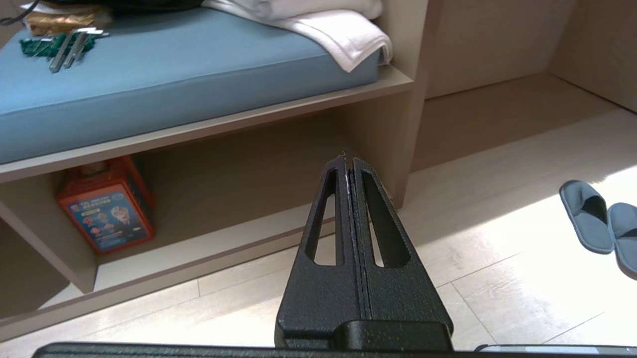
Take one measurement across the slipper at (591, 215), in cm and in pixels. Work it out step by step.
True span ~ 10.0 cm
Edge pixels: (572, 224), (606, 209)
Apparent span = sqrt((606 - 572)**2 + (224 - 209)**2) = 37 px
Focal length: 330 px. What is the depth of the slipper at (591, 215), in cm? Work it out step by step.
Depth = focal length * true span / apparent span = 330 * 10.0 / 37 = 89.2 cm
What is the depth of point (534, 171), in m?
1.098
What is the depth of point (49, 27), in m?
0.631
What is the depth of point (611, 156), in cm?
114.2
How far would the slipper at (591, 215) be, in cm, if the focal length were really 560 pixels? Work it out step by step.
Depth = focal length * true span / apparent span = 560 * 10.0 / 37 = 151.4 cm
